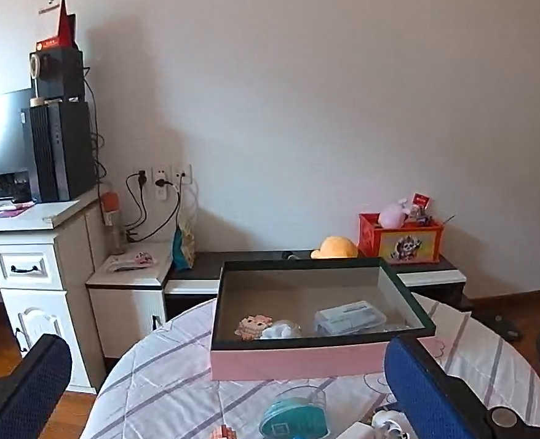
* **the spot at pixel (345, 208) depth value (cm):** 165
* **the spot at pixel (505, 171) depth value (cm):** 166
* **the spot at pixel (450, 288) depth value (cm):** 137
